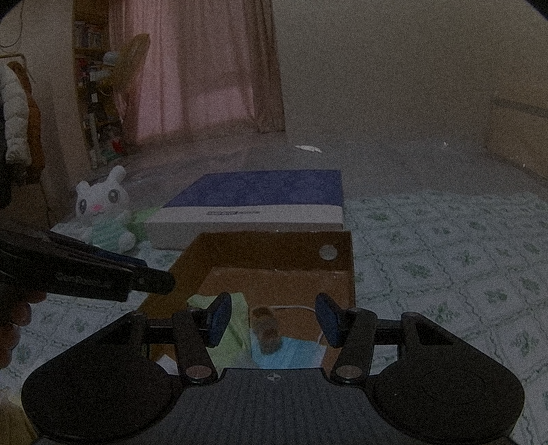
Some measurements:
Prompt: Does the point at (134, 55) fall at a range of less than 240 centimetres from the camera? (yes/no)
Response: Yes

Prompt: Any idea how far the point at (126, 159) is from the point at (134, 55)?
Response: 80.6 centimetres

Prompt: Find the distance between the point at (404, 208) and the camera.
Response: 48.8 centimetres

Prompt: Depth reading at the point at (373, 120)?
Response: 108.8 centimetres

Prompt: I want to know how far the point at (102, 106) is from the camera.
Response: 142.2 centimetres

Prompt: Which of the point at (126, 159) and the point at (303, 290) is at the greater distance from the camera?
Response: The point at (126, 159)

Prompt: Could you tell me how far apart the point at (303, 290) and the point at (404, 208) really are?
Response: 31.4 centimetres

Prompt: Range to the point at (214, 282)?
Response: 36.2 centimetres

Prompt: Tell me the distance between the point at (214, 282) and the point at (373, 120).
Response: 112.0 centimetres

